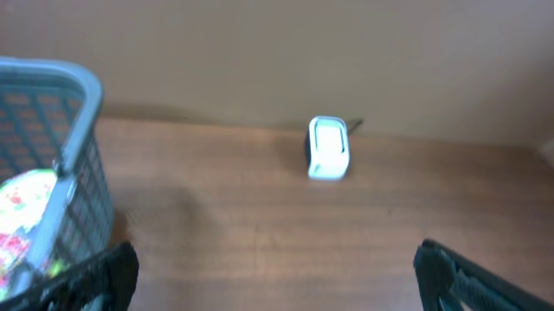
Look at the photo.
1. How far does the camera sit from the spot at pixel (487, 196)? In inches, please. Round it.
Around 29 inches.
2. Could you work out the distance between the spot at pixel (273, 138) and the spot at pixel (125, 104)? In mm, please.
Straight line: 359 millimetres.
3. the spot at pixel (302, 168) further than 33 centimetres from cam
Yes.
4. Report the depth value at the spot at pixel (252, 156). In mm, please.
Close to 675 millimetres.
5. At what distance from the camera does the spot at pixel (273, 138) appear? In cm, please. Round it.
The camera is 73 centimetres from the spot at pixel (273, 138).
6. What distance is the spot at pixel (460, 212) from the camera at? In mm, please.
Approximately 680 millimetres.
